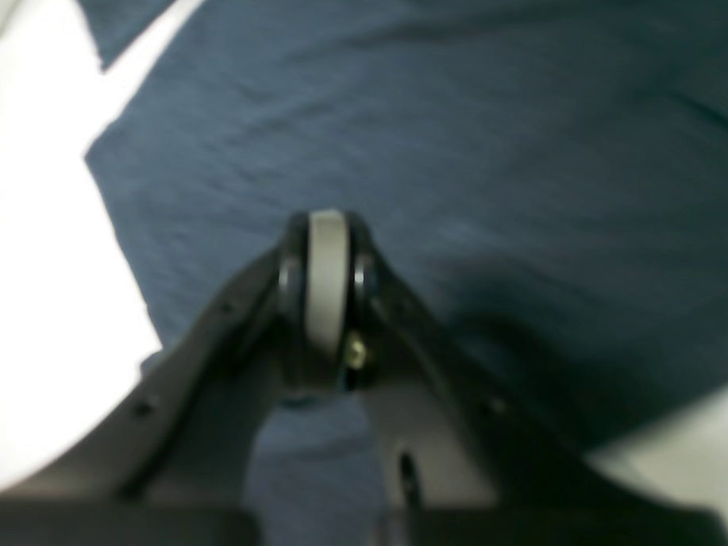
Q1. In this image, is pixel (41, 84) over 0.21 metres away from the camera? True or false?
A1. True.

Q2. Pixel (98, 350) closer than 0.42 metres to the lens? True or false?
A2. True.

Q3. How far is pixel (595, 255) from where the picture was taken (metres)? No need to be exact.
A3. 0.16 metres.

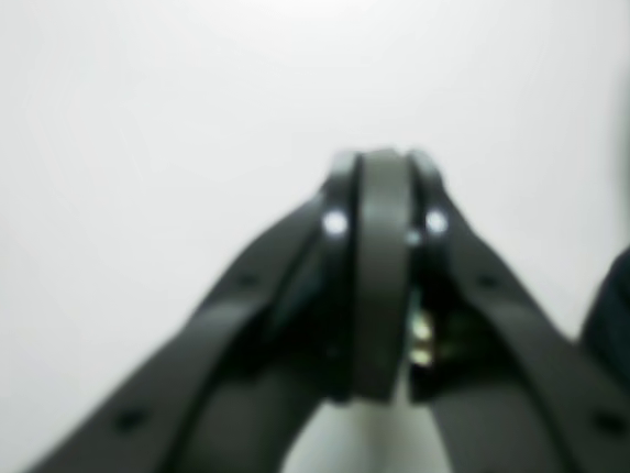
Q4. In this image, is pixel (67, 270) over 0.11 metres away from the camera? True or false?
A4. True.

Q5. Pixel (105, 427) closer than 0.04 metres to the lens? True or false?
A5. False.

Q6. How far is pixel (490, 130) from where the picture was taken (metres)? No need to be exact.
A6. 0.16 metres.

